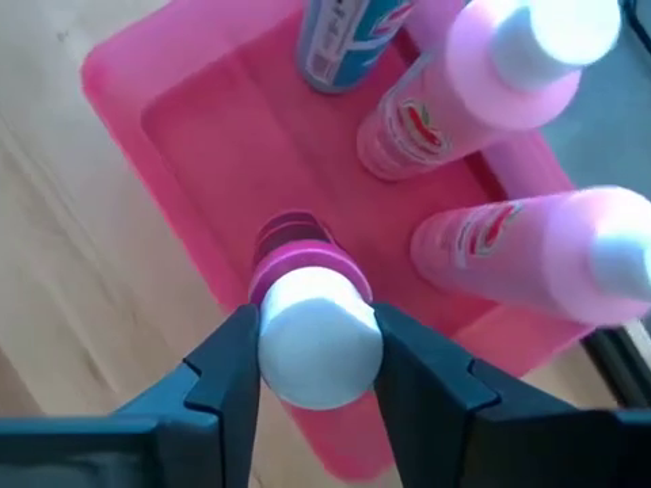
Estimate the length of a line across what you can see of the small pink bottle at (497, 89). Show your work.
Real size ≈ 4.3 cm
Opposite edges: (445, 41), (538, 126)
Size in the image = √((538 − 445)² + (126 − 41)²) = 126 px
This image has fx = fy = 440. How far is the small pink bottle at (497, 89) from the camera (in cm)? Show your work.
Depth = focal length × real size / size in the image = 440 × 4.3 / 126 = 15.0 cm
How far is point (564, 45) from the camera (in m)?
0.122
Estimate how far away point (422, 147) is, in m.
0.201
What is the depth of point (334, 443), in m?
0.234
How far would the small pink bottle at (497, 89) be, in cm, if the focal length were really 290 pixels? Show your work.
Depth = focal length × real size / size in the image = 290 × 4.3 / 126 = 9.9 cm
